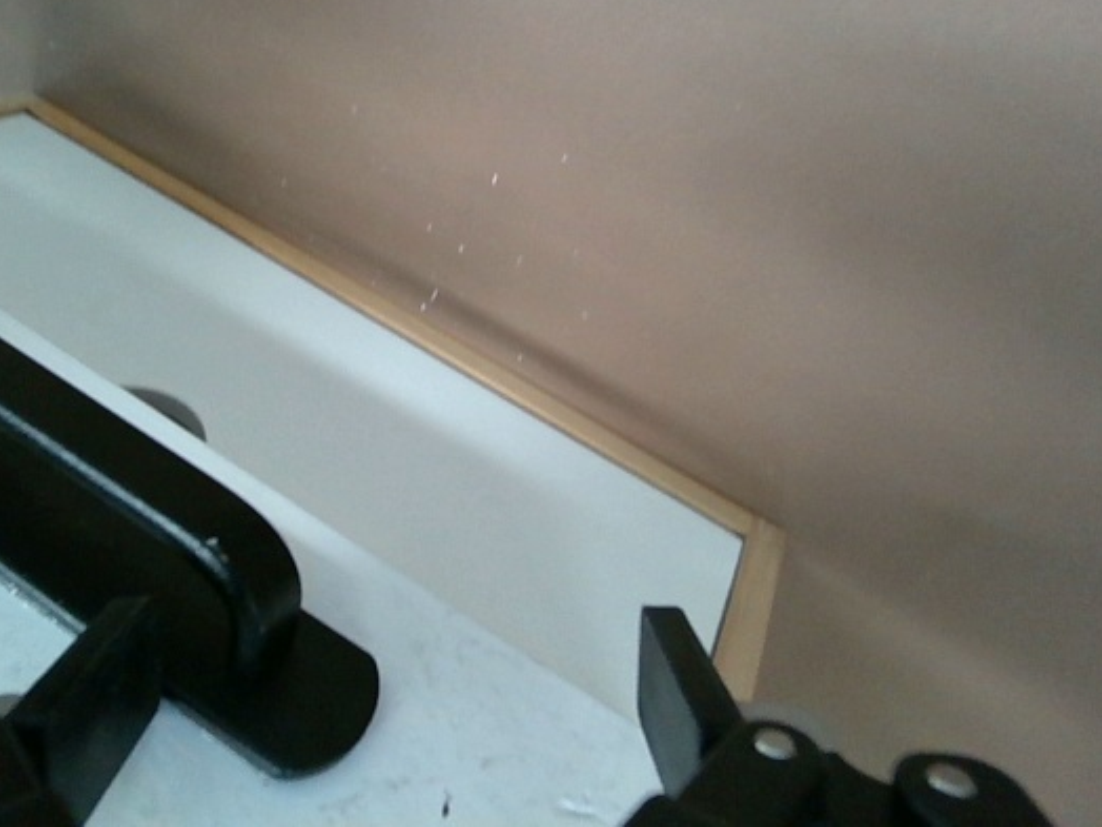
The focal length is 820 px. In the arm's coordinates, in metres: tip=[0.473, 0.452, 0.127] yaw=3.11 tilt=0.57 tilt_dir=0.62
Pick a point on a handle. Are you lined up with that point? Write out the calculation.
Handle: at (15, 449)
Where the gripper would land: (408, 621)
Offset right in the image ≈ -0.061 m
Offset up in the image ≈ 0.043 m
Image right, in the arm's axes = (cos(yaw), sin(yaw)) = (cos(3.11), sin(3.11)) = (-1.000, 0.032)
Image up, in the arm's axes = (-sin(yaw), cos(yaw)) = (-0.032, -1.000)
Move = offset right · image right + offset up · image up = -0.061 · (-1.000, 0.032) + 0.043 · (-0.032, -1.000) = (0.060, -0.045) m
Target = tip + move = (0.473, 0.452) + (0.060, -0.045) = (0.533, 0.407) m
Length of the move = √(0.060² + (-0.045)²) = 0.075 m
Lined up (within 0.02 m)? 0.075 ≥ 0.02, so no
